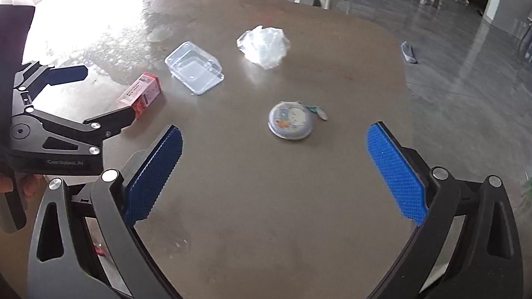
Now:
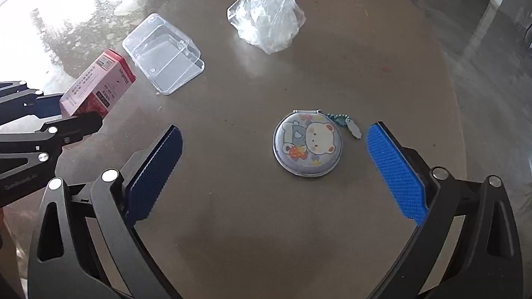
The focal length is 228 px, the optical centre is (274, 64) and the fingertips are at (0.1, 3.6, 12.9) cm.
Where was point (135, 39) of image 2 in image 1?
[173, 59]
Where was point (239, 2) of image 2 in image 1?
[245, 35]
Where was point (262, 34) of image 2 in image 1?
[261, 56]
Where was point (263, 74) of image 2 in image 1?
[262, 83]
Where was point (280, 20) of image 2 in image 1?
[273, 46]
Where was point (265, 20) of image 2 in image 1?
[263, 47]
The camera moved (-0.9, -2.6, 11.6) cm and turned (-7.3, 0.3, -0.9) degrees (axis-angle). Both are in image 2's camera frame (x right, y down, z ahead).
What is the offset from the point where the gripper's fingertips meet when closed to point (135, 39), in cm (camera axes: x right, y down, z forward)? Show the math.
Match in image 1: (173, 59)
Lens distortion: too large to triangulate
Estimated depth: about 21.2 cm
Right of the camera: about -14.9 cm
Down from the camera: about -2.6 cm
Offset = (right, down, depth) - fingertips = (-14.9, -2.6, 21.2) - (0.1, 3.6, 12.9) = (-15.0, -6.2, 8.3) cm
If I closed now, would that point be between the fingertips? no
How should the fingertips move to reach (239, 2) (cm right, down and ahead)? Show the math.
Match in image 1: (245, 35)
Lens distortion: small
With the camera's turn undone = (245, 35) rotated by (7.3, -0.3, 0.9) degrees = (244, 4)
Shift in x = 244 - 239 = 5 px, too small to triangulate
Estimated depth: about 26.1 cm
Right of the camera: about -4.1 cm
Down from the camera: about -7.3 cm
Offset = (right, down, depth) - fingertips = (-4.1, -7.3, 26.1) - (0.1, 3.6, 12.9) = (-4.2, -10.9, 13.2) cm
If I closed now, would that point be between the fingertips? no
